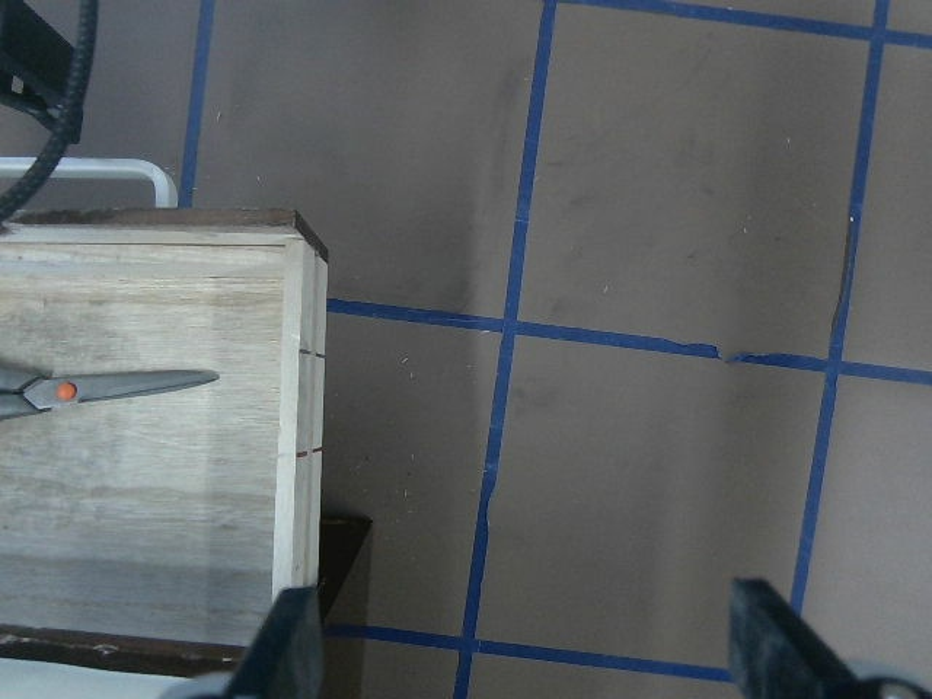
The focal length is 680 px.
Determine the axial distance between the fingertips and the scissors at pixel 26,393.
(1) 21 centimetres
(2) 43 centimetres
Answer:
(1)
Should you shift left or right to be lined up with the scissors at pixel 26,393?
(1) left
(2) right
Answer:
(1)
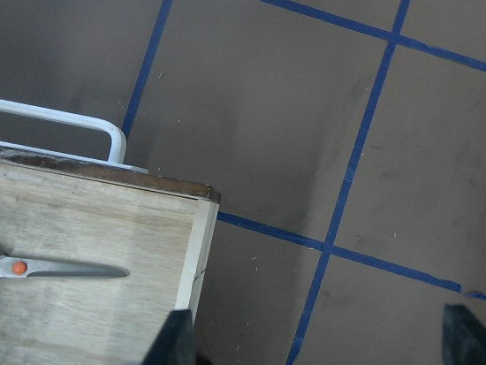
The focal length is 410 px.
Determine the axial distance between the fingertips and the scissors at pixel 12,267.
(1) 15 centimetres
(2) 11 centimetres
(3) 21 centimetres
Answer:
(1)
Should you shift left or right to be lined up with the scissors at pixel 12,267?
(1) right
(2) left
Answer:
(2)
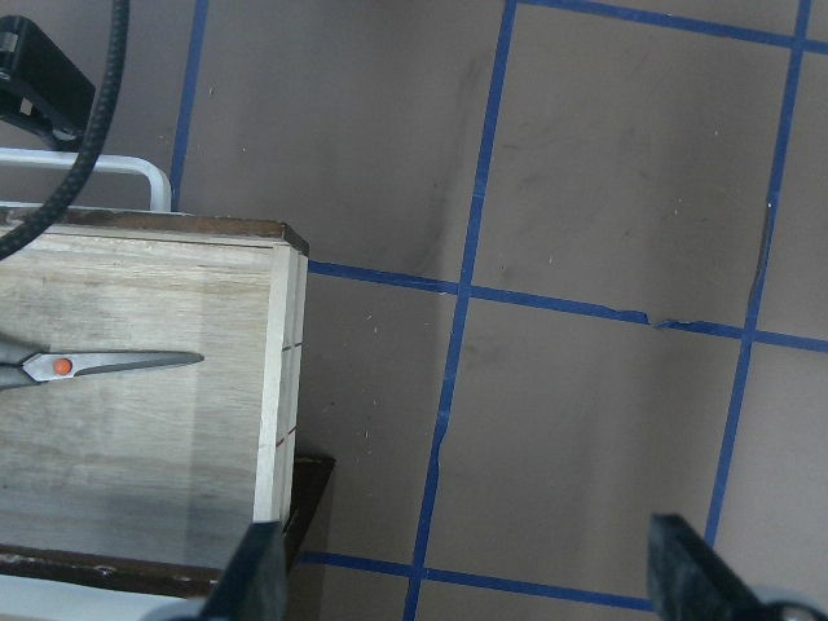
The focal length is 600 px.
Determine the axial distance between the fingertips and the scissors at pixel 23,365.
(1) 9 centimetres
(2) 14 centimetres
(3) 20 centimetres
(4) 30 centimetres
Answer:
(3)
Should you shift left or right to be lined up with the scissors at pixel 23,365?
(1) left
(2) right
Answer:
(1)
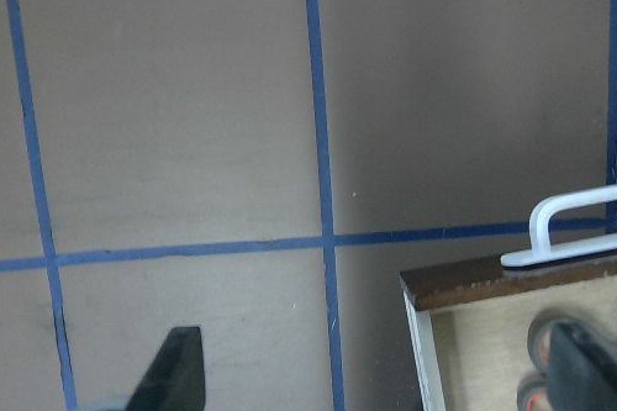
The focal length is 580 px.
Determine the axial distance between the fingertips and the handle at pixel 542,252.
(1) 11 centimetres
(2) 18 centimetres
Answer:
(2)
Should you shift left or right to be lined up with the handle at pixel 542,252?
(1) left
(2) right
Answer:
(2)
